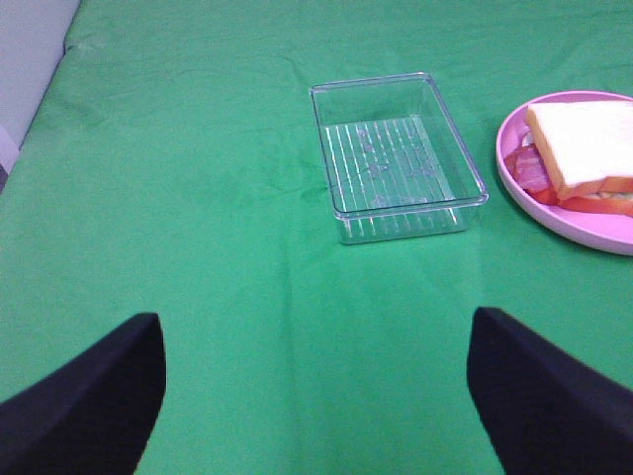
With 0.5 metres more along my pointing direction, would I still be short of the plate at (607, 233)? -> nope
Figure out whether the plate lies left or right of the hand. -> Right.
